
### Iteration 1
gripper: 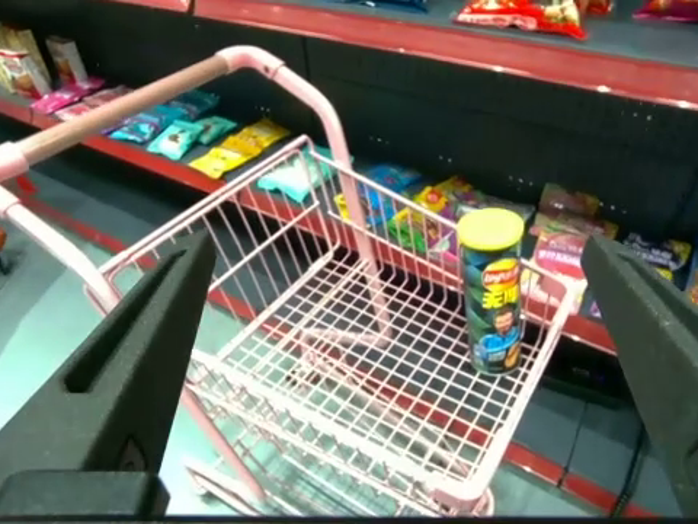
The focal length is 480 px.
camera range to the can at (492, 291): 1.6 ft

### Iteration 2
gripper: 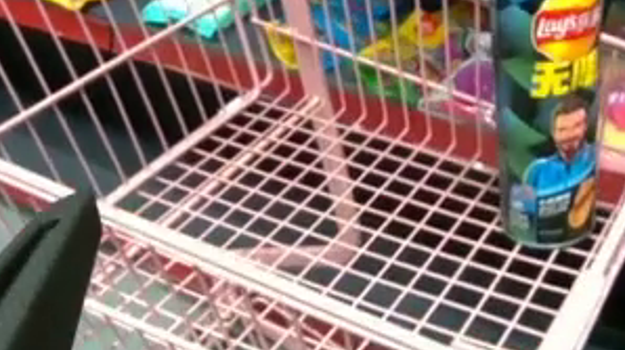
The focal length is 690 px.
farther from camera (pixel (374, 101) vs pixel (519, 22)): pixel (374, 101)

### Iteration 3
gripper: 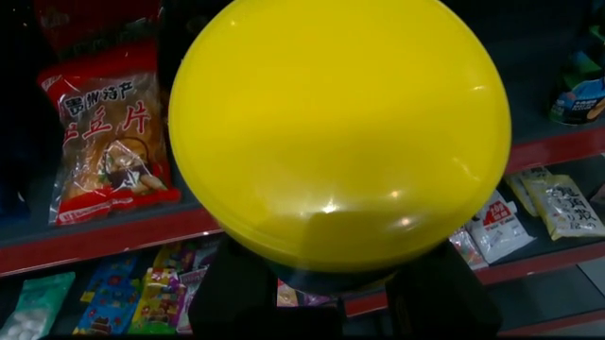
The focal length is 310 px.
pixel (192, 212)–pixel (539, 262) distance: 2.6 ft
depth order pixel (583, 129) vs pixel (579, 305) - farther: pixel (579, 305)
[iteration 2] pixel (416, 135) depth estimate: 2.6 ft
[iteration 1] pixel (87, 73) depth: 5.3 ft
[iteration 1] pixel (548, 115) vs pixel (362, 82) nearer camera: pixel (548, 115)
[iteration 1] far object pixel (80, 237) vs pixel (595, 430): pixel (80, 237)
